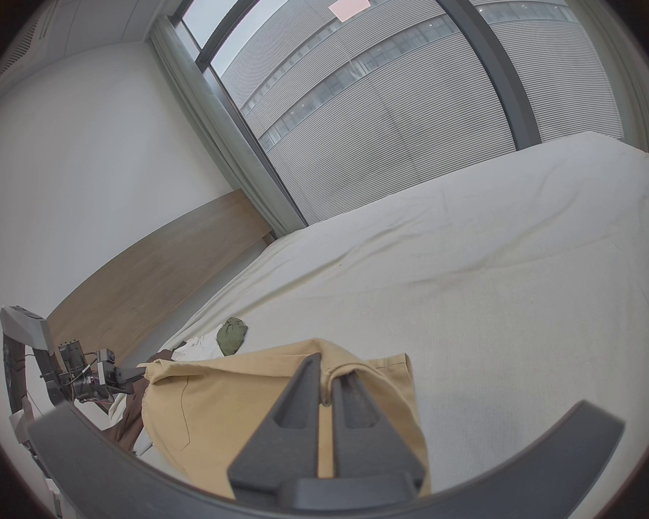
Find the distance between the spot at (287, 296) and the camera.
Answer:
Roughly 47.3 cm from the viewpoint.
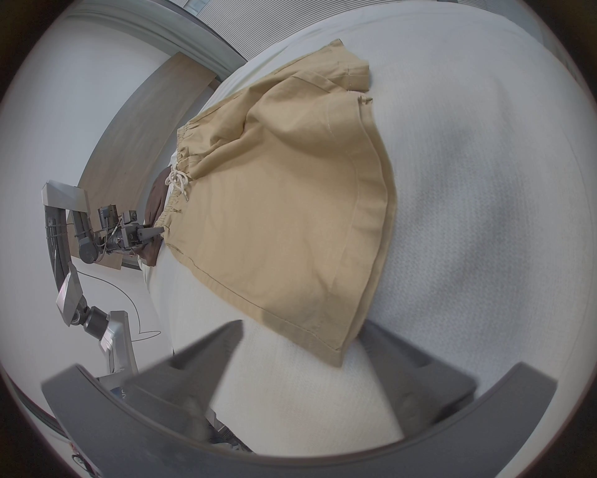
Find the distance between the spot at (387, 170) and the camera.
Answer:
Roughly 7.9 cm from the viewpoint.
